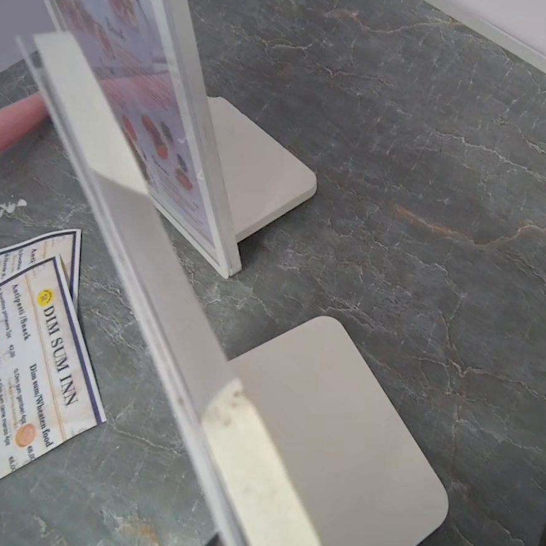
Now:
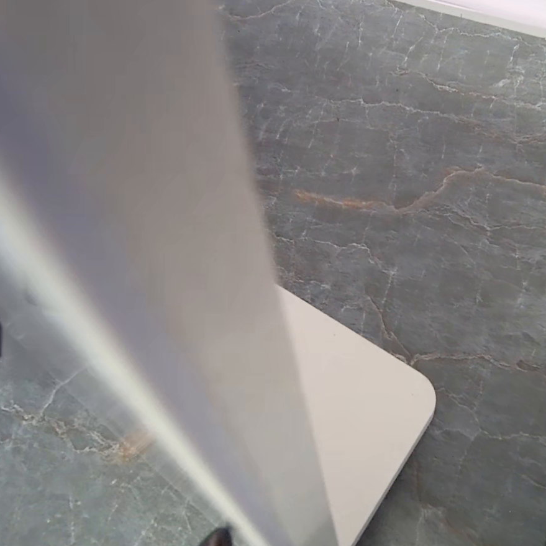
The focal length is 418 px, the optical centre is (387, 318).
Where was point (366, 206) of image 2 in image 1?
[451, 235]
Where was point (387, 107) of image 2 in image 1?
[484, 151]
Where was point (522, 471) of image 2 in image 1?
[531, 475]
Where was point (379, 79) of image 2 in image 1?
[482, 123]
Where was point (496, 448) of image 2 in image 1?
[516, 453]
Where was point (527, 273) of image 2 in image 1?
out of view
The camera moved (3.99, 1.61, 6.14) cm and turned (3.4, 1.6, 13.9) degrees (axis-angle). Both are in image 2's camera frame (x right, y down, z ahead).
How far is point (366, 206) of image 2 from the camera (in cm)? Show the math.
In image 1: (451, 235)
Lens distortion: small, but non-square pixels can throw off triangulation
Estimated depth ≈ 26.2 cm
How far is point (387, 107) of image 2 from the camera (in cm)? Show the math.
In image 1: (484, 151)
Lens distortion: small, but non-square pixels can throw off triangulation
Estimated depth ≈ 29.6 cm
